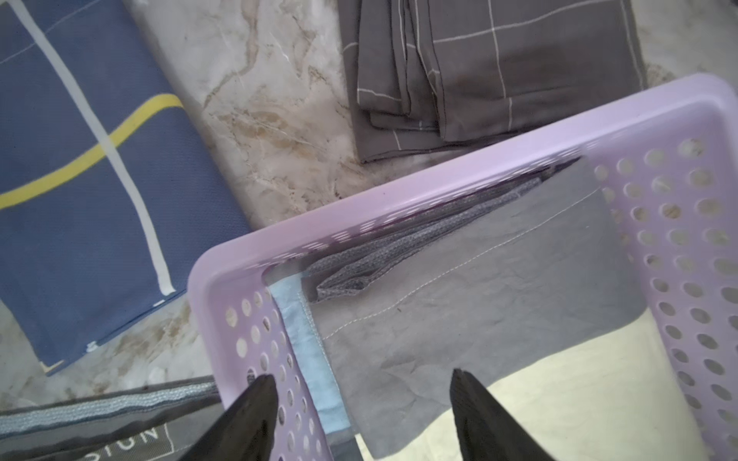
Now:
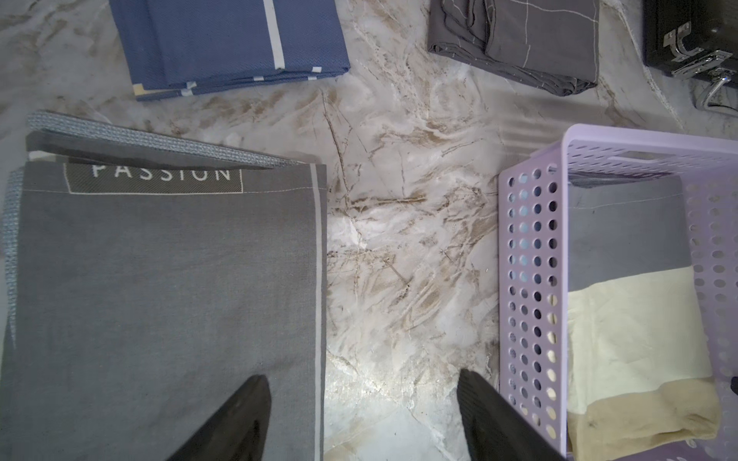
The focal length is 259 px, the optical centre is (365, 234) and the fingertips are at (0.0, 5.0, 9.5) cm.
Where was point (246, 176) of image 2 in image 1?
[173, 430]
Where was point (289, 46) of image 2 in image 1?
[174, 261]
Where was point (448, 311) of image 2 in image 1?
out of view
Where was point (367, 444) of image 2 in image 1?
out of view
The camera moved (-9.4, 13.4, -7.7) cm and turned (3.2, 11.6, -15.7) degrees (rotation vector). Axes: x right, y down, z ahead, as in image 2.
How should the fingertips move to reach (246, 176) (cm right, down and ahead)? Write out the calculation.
Same point in image 1: (173, 430)
Lens distortion: small
Without the rotation = (173, 430) rotated by (-3.2, -11.6, 15.7) degrees = (-4, 418)
Parallax in x = -4 - 246 = -250 px
Pixels from centre = -4 - 365 = -369 px
Depth = (focal length * move right - pixels from centre * move ahead) / parallax = (259 * (-9.4) - (-369) * (-7.7)) / (-250) = (-2434.6 - 2841.3) / (-250) = -5275.9 / (-250) = 21.1 cm
Right of the camera ≈ -9.7 cm
Down from the camera ≈ -4.5 cm
Offset = (right, down, depth) - fingertips = (-9.7, -4.5, 21.1) - (0.0, 5.0, 9.5) = (-9.7, -9.5, 11.6) cm
If I closed now, would that point be between the fingertips? no
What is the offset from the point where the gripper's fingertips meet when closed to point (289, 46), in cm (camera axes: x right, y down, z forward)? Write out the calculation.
Same point in image 1: (174, 261)
Lens distortion: small
Without the rotation = (174, 261) rotated by (-3.2, -11.6, 15.7) degrees = (75, 211)
Parallax in x = 75 - 289 = -214 px
Pixels from centre = 75 - 365 = -290 px
Depth = (focal length * move right - pixels from centre * move ahead) / parallax = (259 * (-9.4) - (-290) * (-7.7)) / (-214) = (-2434.6 - 2233) / (-214) = -4667.6 / (-214) = 21.8 cm
Right of the camera ≈ -6.4 cm
Down from the camera ≈ -14.9 cm
Offset = (right, down, depth) - fingertips = (-6.4, -14.9, 21.8) - (0.0, 5.0, 9.5) = (-6.4, -19.9, 12.3) cm
If I closed now, would that point be between the fingertips? no
